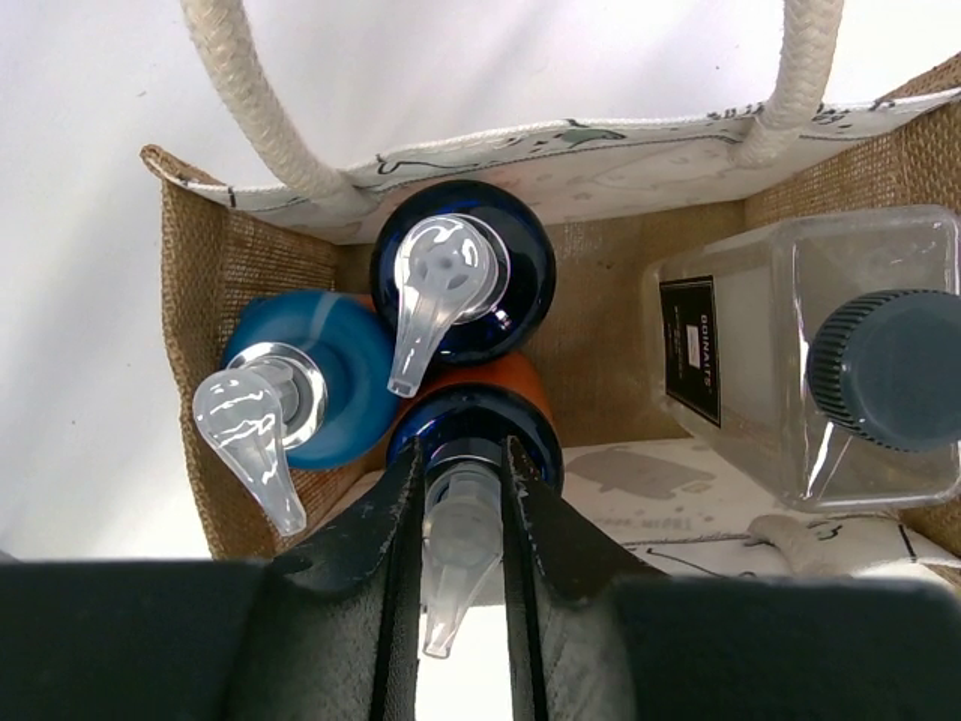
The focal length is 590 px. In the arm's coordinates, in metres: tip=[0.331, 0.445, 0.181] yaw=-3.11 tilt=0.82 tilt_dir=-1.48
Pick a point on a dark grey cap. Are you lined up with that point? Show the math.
Dark grey cap: pixel (886, 368)
Spot straight below the gripper: (465, 445)
Gap right in the picture ≈ 0.091 m
Gap up in the picture ≈ 0.021 m
Picture right, in the arm's axes = (cos(yaw), sin(yaw)) = (cos(-3.11), sin(-3.11)) = (-1.000, -0.032)
Picture up, in the arm's axes = (-sin(yaw), cos(yaw)) = (0.032, -1.000)
Move = gap right · picture right + gap up · picture up = 0.091 · (-1.000, -0.032) + 0.021 · (0.032, -1.000) = (-0.090, -0.024) m
Target = tip + move = (0.331, 0.445) + (-0.090, -0.024) = (0.241, 0.421) m
Length of the move = √((-0.090)² + (-0.024)²) = 0.093 m
Lined up (within 0.02 m)? 0.093 ≥ 0.02, so no
